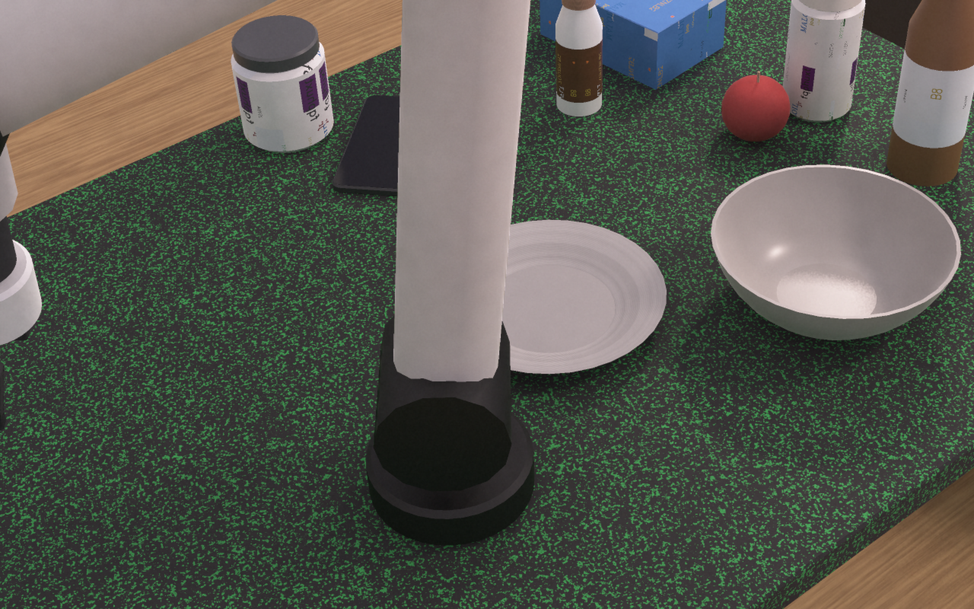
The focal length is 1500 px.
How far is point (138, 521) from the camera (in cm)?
103.3
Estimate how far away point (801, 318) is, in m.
1.08
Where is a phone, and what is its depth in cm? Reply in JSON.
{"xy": [372, 150], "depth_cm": 133.8}
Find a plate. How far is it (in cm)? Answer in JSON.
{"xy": [577, 296], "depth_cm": 118.3}
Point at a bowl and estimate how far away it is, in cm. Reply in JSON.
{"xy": [835, 250], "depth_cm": 120.6}
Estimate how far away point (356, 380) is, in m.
1.13
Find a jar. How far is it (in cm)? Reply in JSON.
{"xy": [281, 84], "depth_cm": 130.1}
